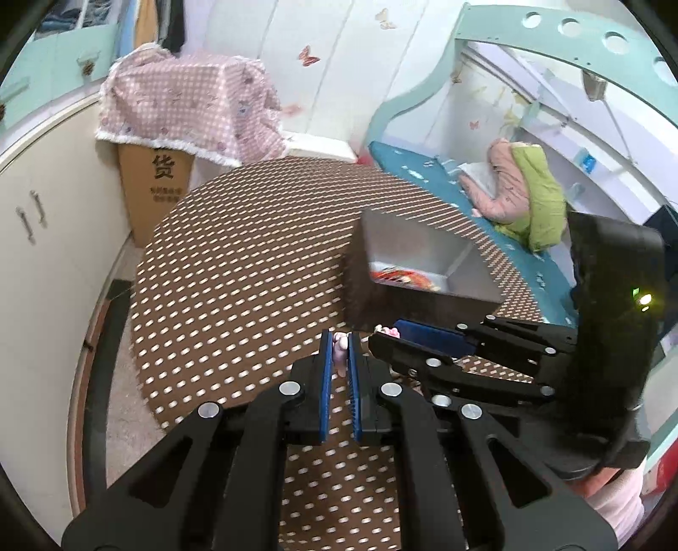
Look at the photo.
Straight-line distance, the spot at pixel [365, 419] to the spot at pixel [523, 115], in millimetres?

I get 2351 mm.

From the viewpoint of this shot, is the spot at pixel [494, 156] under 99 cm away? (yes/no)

no

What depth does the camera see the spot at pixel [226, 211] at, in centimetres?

Roughly 28.9 cm from the viewpoint.

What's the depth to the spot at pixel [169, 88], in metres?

Around 0.551 m.

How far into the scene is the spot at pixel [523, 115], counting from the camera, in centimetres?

Roughly 138.8 cm from the viewpoint.

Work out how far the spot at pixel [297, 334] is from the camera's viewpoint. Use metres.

About 0.213 m.

